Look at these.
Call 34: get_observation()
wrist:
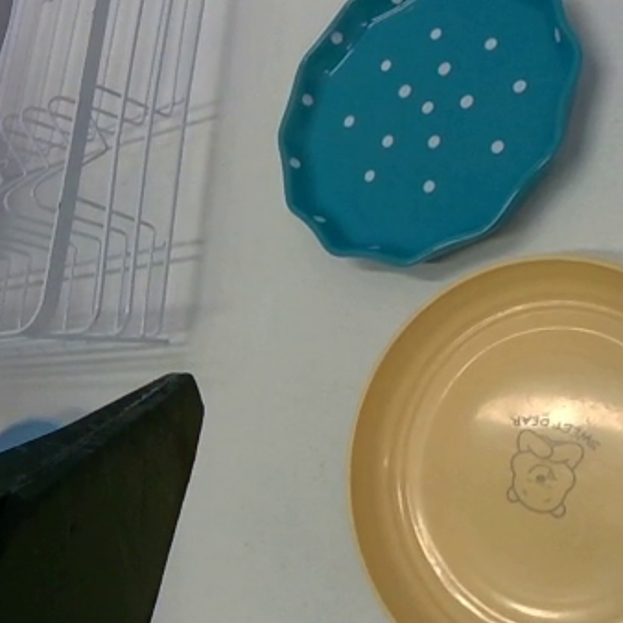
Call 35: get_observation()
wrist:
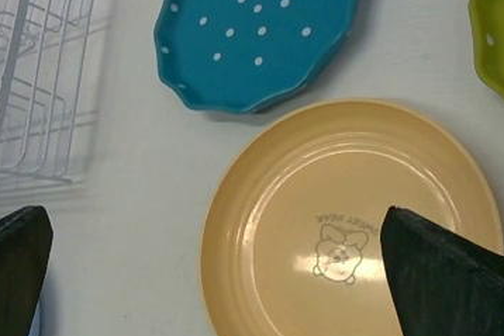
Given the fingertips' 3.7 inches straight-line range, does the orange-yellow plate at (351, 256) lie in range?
no
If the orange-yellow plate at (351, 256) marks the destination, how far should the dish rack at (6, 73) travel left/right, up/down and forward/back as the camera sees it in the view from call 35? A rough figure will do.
right 10 inches, then down 5 inches, then back 4 inches
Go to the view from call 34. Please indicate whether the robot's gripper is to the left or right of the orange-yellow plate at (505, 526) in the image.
left
